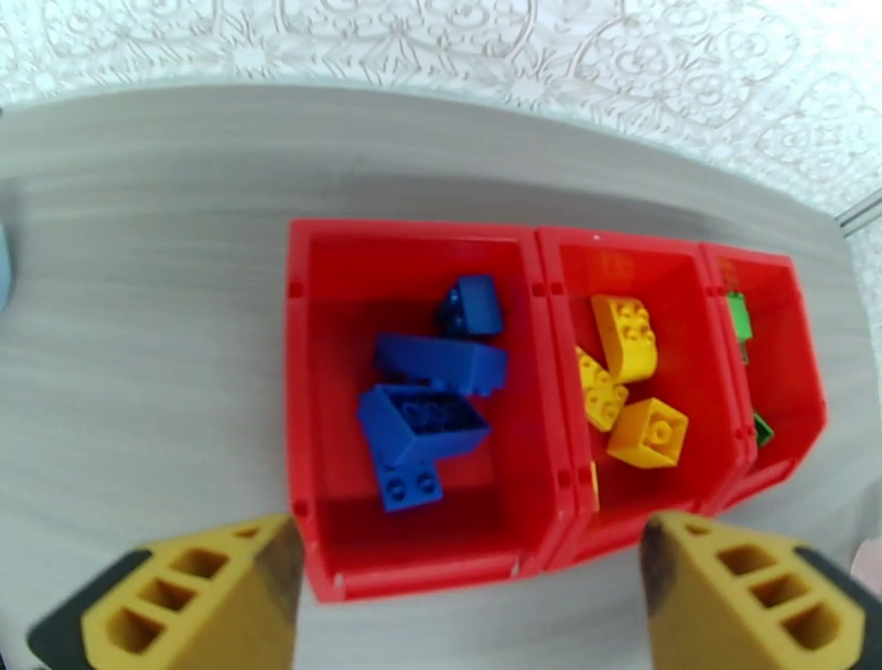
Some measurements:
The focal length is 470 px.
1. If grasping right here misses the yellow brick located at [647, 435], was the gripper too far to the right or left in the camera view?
left
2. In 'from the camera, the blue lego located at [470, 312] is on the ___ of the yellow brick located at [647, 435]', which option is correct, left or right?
left
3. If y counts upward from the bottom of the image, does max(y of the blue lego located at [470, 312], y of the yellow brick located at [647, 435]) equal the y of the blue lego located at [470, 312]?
yes
